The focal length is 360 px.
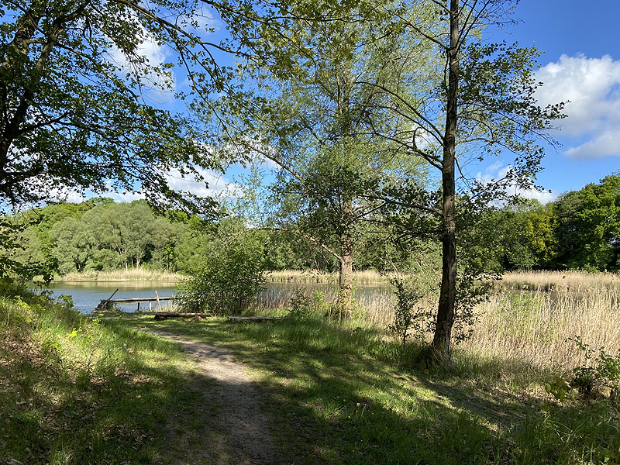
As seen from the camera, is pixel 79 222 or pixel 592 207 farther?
pixel 79 222

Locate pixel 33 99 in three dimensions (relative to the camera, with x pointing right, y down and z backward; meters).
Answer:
(-4.59, -2.21, -5.91)

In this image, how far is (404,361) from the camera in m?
6.97

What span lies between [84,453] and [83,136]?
17.8ft

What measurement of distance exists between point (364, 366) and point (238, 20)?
5.91 metres

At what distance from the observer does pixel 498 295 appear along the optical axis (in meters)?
10.5

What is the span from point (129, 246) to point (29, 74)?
54557 mm

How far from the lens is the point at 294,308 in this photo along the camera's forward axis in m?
12.1

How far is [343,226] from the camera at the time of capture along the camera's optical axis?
7.17 metres

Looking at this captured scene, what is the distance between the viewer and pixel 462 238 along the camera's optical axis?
6.57 m

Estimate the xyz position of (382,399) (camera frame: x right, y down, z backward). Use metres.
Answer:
(0.97, 2.23, -4.76)

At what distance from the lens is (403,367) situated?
678cm

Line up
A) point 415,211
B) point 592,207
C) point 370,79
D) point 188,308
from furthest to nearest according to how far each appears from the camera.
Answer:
point 592,207, point 188,308, point 370,79, point 415,211

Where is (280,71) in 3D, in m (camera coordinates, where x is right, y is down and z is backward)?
(-0.42, -2.35, -5.20)

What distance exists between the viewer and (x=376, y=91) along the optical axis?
34.0 feet

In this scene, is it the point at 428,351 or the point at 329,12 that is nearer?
the point at 329,12

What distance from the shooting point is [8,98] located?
579 centimetres

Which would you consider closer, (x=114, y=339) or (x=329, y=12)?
(x=329, y=12)

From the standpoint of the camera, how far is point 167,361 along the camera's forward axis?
6.03m

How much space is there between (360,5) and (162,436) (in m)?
5.88

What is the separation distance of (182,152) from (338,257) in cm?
667

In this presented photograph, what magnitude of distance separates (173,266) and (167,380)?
54.4 m

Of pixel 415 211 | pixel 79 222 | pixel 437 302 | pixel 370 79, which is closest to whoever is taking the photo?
pixel 415 211
